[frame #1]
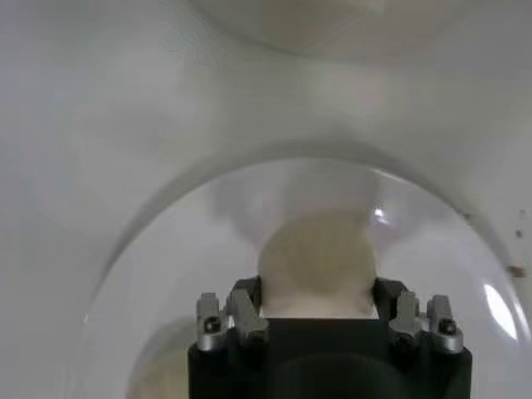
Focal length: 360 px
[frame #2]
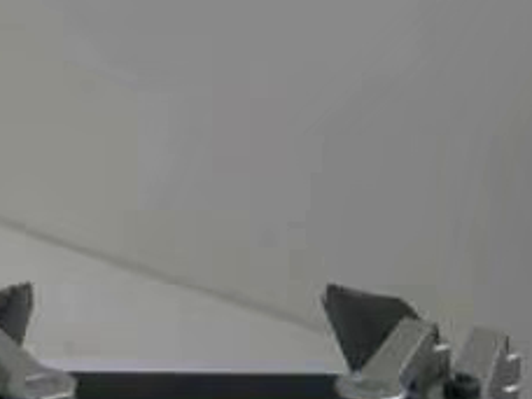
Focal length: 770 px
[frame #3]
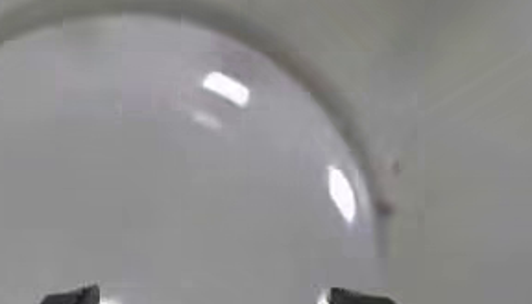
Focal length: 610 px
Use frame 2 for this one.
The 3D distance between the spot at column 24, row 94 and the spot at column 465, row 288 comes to 13.1 inches.
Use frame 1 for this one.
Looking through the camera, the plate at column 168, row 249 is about 10.5 inches away.
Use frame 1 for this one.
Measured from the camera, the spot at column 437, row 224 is 10.3 inches away.
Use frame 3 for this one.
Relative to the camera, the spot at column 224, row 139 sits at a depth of 15.0 inches.
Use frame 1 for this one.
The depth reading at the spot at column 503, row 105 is 11.1 inches.
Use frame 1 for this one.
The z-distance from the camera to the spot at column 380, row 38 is 11.4 inches.
